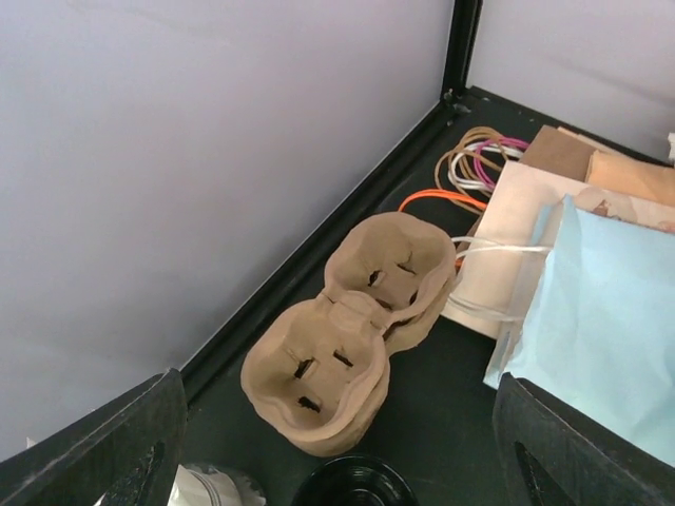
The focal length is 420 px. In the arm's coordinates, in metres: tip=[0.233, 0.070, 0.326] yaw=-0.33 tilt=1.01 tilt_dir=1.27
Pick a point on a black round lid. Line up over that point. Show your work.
Black round lid: at (350, 480)
Where the gripper would land: (356, 476)
Offset right in the image ~ -0.005 m
Offset up in the image ~ -0.002 m
Image right, in the arm's axes = (cos(yaw), sin(yaw)) = (cos(-0.33), sin(-0.33)) = (0.946, -0.324)
Image up, in the arm's axes = (-sin(yaw), cos(yaw)) = (0.324, 0.946)
Move = offset right * image right + offset up * image up = -0.005 * (0.946, -0.324) + (-0.002) * (0.324, 0.946) = (-0.005, 0.000) m
New position = tip + move = (0.233, 0.070) + (-0.005, 0.000) = (0.228, 0.070) m
Length of the move = sqrt((-0.005)**2 + 0.000**2) = 0.005 m
Lined up to begin with (within 0.02 m)? 0.005 < 0.02, so yes
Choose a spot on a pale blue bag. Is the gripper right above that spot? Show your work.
Pale blue bag: at (596, 345)
Where the gripper would land: (356, 476)
Offset right in the image ~ 0.217 m
Offset up in the image ~ 0.109 m
Image right, in the arm's axes = (cos(yaw), sin(yaw)) = (cos(-0.33), sin(-0.33)) = (0.946, -0.324)
Image up, in the arm's axes = (-sin(yaw), cos(yaw)) = (0.324, 0.946)
Move = offset right * image right + offset up * image up = 0.217 * (0.946, -0.324) + 0.109 * (0.324, 0.946) = (0.241, 0.033) m
New position = tip + move = (0.233, 0.070) + (0.241, 0.033) = (0.474, 0.103) m
Length of the move = sqrt(0.241**2 + 0.033**2) = 0.243 m
Lined up (within 0.02 m)? 0.243 >= 0.02, so no
